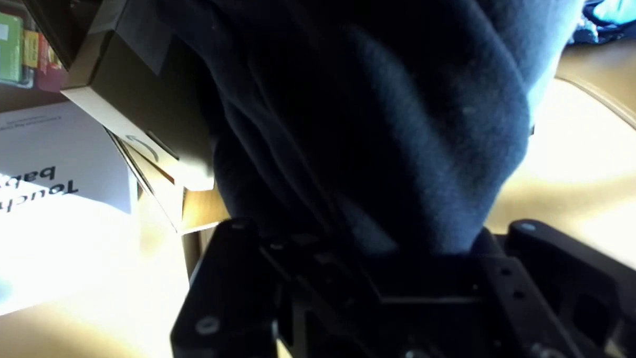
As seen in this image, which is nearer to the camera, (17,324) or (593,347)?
(593,347)

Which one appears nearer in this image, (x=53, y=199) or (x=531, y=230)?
(x=531, y=230)

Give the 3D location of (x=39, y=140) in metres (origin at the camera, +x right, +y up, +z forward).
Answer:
(-0.317, 0.044, 0.443)

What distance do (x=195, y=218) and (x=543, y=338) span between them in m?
0.35

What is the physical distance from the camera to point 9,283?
1.102 feet

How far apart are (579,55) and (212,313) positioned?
751 mm

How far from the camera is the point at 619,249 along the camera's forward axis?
1.305 feet

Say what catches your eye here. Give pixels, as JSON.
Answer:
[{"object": "smaller cardboard box", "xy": [158, 110]}, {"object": "hoodie", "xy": [404, 121]}]

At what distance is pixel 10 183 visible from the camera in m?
0.41

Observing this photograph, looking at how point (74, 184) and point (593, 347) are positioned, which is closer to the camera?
point (593, 347)

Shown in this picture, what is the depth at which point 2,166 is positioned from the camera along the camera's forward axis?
423 mm

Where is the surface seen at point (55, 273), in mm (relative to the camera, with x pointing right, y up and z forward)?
(-232, -84, 345)

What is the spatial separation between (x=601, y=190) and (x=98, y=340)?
0.55 meters

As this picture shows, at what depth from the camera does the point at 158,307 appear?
1.172 feet

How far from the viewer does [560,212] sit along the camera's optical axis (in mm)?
421

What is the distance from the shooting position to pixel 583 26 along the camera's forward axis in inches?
25.40

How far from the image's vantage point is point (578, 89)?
56.5 cm

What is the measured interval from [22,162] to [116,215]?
13.9cm
